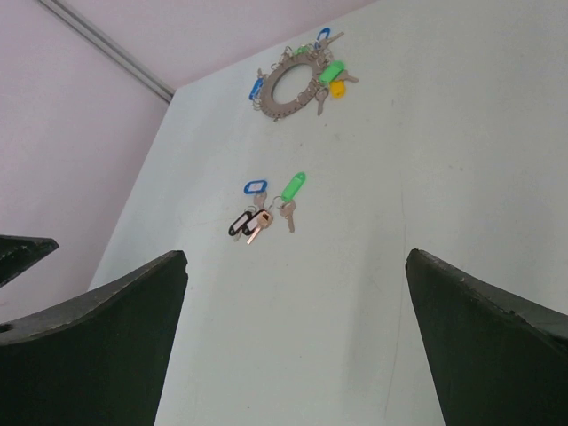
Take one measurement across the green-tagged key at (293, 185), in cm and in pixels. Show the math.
Real size ≈ 5.1 cm
Endpoints: (282, 201), (304, 172)
Size in the image = √((304 - 282)² + (201 - 172)²) = 36 px
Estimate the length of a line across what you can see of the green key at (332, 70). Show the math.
Real size ≈ 4.5 cm
Endpoints: (321, 82), (342, 62)
Size in the image = √((342 - 321)² + (82 - 62)²) = 29 px
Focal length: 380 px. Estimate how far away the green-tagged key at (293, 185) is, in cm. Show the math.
Distance from the camera = focal length × real size / size in the image = 380 × 5.1 / 36 = 53.8 cm
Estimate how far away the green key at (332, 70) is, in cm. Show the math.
Distance from the camera = focal length × real size / size in the image = 380 × 4.5 / 29 = 59.0 cm
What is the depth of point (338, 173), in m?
0.510
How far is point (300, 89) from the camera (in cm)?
65.1
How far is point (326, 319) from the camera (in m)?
0.421
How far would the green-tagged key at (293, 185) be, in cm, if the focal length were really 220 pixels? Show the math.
Distance from the camera = focal length × real size / size in the image = 220 × 5.1 / 36 = 31.2 cm
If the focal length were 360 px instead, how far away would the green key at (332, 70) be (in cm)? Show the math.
Distance from the camera = focal length × real size / size in the image = 360 × 4.5 / 29 = 55.9 cm
